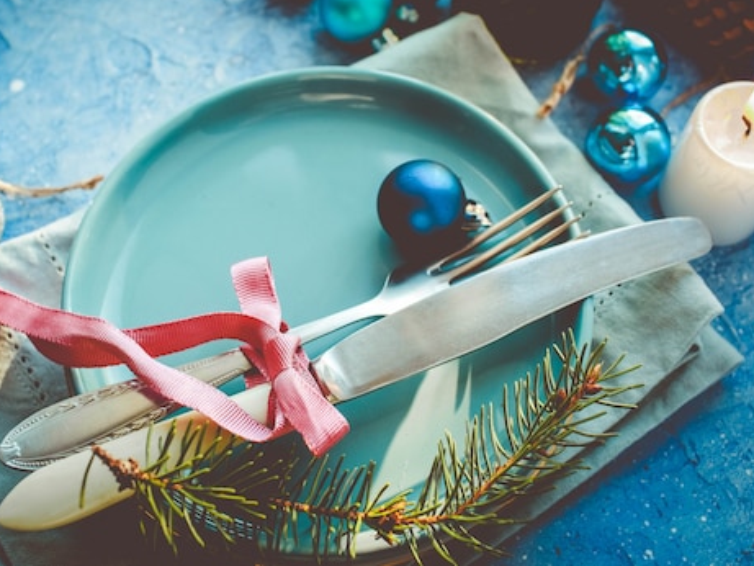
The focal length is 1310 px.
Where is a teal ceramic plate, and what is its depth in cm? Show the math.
Pixel: (305, 229)
Endpoints: (108, 180), (589, 308)
Size in pixels = sqrt((589 - 108)^2 + (308 - 180)^2) = 498 px
Actual size: about 17.3 cm
Depth = focal length * actual size / size in pixels = 1310 * 17.3 / 498 = 45.5 cm
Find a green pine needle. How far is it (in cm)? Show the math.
Pixel: (347, 496)
Endpoints: (141, 521), (627, 388)
Size in pixels = sqrt((627 - 141)^2 + (521 - 388)^2) = 504 px
Actual size: about 14.5 cm
Depth = focal length * actual size / size in pixels = 1310 * 14.5 / 504 = 37.7 cm
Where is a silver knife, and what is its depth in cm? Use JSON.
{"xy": [398, 341], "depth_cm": 40.2}
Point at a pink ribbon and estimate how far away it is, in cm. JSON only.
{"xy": [175, 337], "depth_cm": 40.8}
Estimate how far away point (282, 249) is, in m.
0.448
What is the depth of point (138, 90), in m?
0.526
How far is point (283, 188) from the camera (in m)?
0.462
